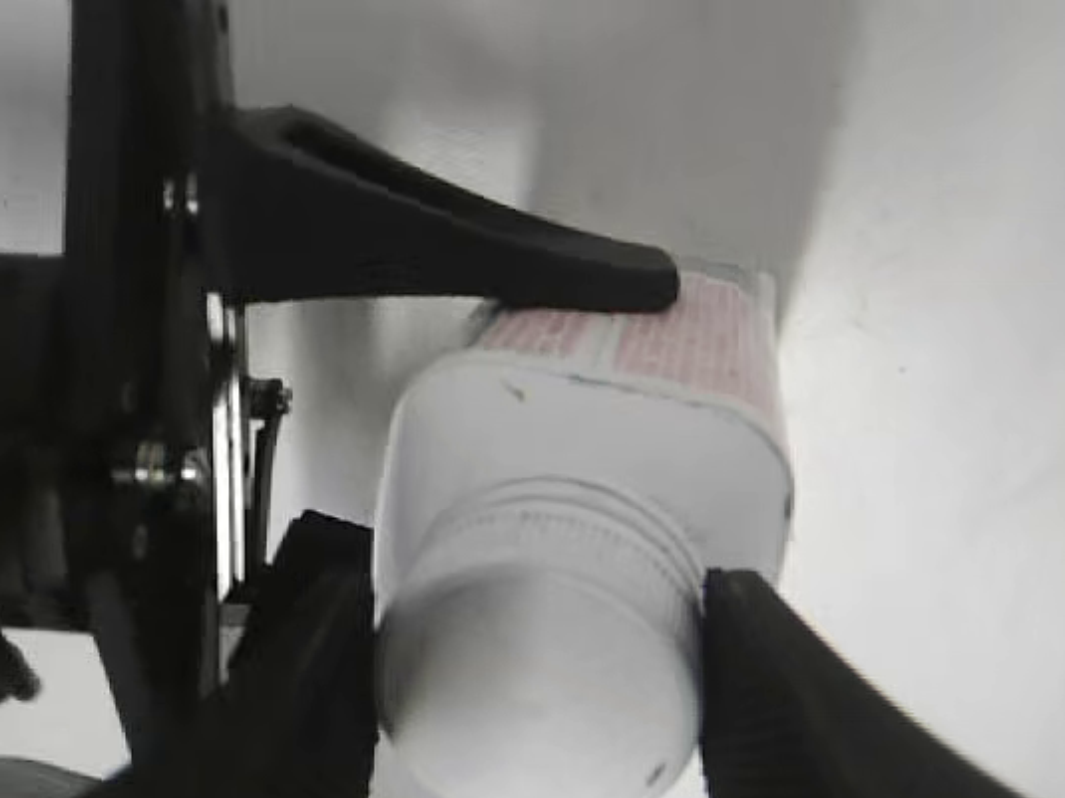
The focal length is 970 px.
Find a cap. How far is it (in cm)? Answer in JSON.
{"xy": [538, 689], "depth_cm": 10.8}
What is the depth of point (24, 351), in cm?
13.4
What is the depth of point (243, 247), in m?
0.139
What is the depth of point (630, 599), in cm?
10.6
